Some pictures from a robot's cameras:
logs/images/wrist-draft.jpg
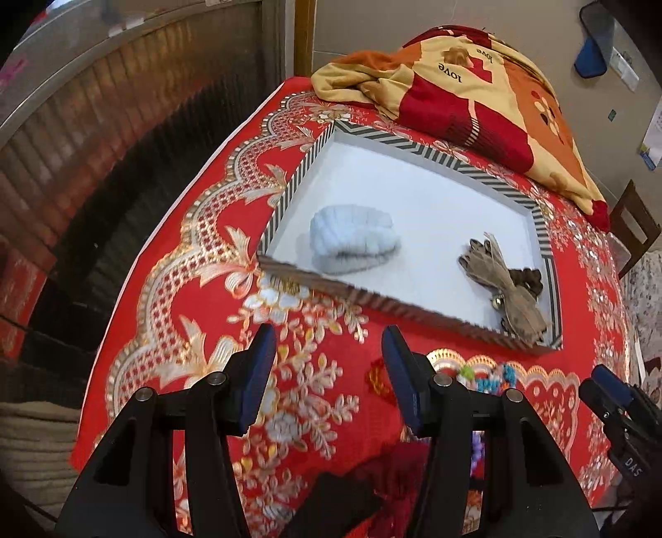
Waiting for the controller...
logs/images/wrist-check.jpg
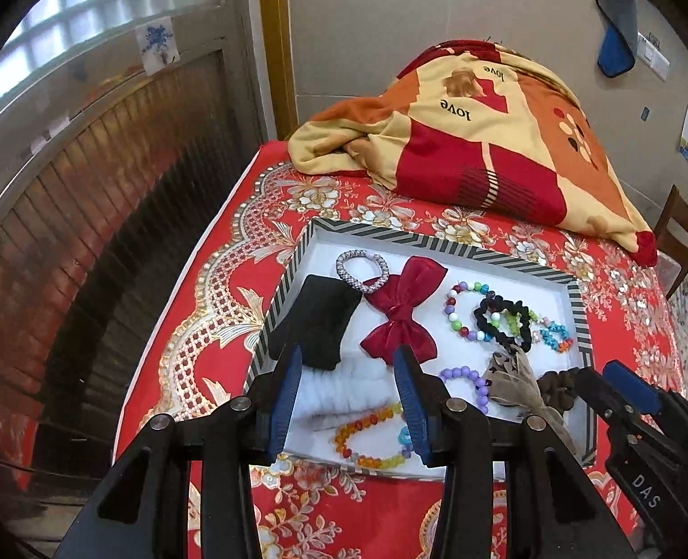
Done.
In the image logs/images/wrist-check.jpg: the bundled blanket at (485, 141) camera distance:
35.9 centimetres
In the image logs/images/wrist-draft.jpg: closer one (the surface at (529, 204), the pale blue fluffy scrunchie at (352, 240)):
the pale blue fluffy scrunchie at (352, 240)
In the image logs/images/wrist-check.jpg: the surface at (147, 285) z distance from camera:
35.5 centimetres
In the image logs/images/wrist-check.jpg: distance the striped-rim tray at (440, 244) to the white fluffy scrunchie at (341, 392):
18.5 centimetres
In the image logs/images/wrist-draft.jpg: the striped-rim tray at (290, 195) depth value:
24.1 centimetres
